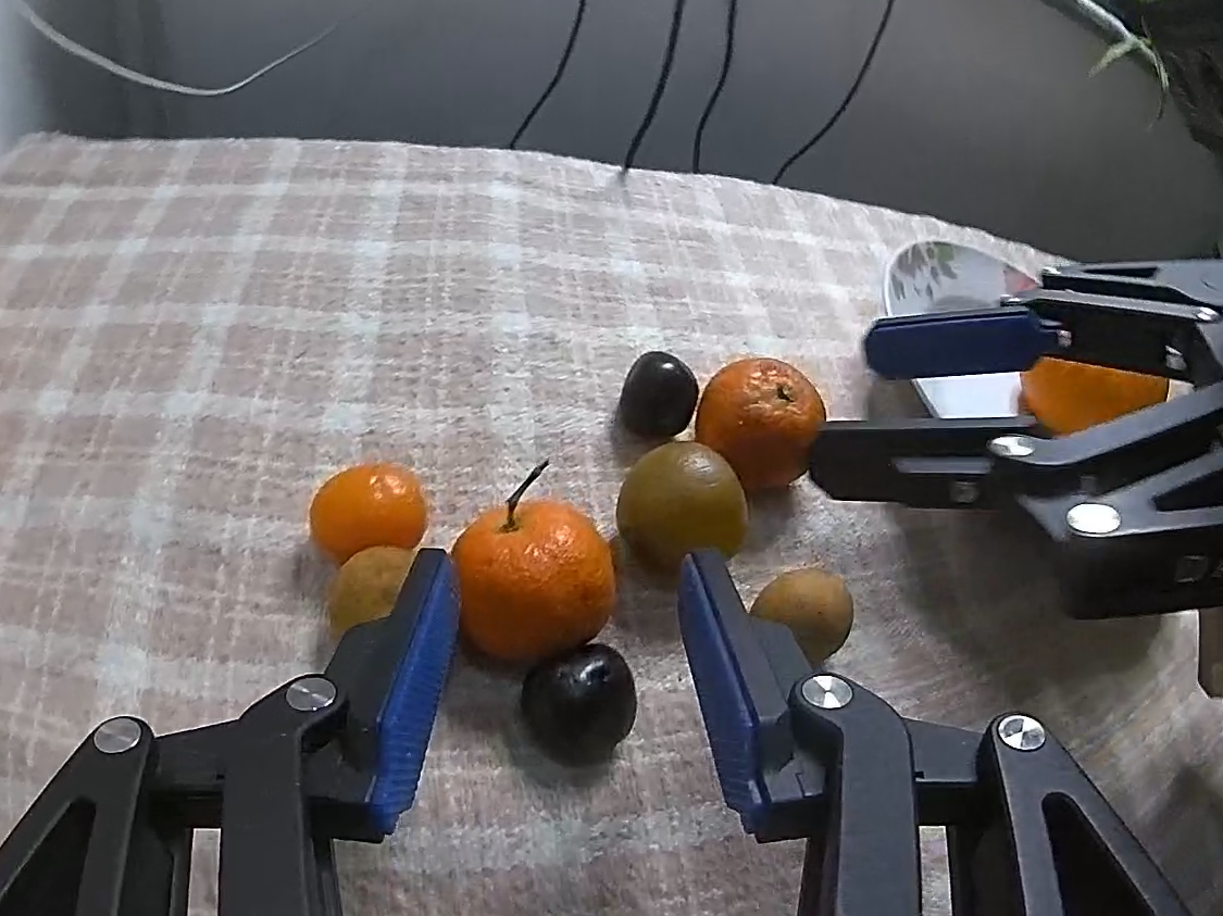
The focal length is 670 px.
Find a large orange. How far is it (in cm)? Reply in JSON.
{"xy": [537, 592], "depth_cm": 13.1}
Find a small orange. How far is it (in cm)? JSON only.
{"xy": [374, 504], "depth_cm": 14.8}
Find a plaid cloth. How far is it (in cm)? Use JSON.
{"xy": [145, 342], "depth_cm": 18.3}
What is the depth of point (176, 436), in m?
0.165
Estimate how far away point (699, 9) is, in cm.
38.4
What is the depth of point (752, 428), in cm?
17.8
